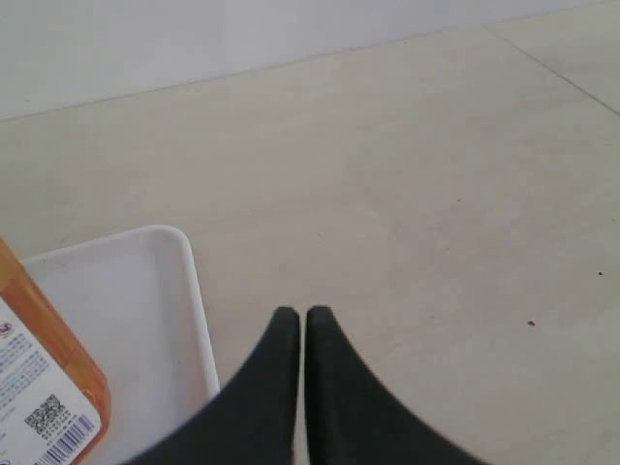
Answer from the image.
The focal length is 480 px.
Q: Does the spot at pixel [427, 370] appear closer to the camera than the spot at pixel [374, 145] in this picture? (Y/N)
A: Y.
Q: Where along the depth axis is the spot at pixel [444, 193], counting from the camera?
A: 0.391 metres.
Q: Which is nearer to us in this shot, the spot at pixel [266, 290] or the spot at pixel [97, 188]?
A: The spot at pixel [266, 290].
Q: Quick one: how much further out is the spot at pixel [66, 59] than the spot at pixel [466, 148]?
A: 0.076 metres.
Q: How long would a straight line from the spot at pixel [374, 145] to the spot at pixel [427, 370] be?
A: 0.235 metres.
